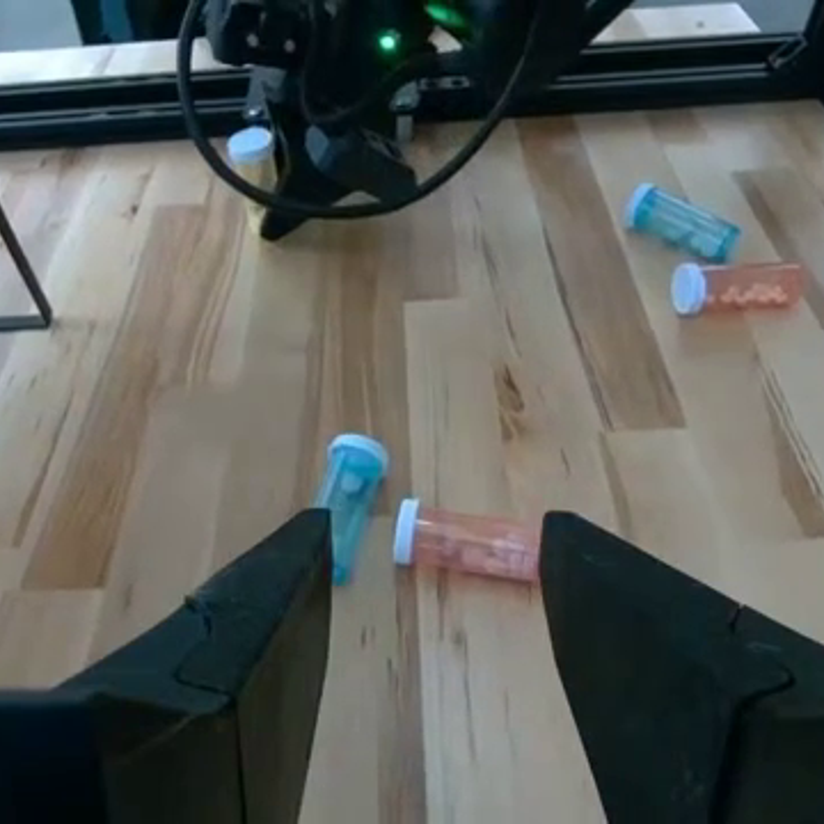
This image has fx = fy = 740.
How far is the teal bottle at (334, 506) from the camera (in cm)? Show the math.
Real size: about 2.5 cm
Opposite edges: (314, 502), (370, 514)
Size in the image = sqrt((370 - 314)^2 + (514 - 502)^2) = 57 px
Depth = focal length * real size / size in the image = 740 * 2.5 / 57 = 32.5 cm
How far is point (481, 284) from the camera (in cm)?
42.7
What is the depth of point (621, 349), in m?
0.386
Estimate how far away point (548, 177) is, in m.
0.496
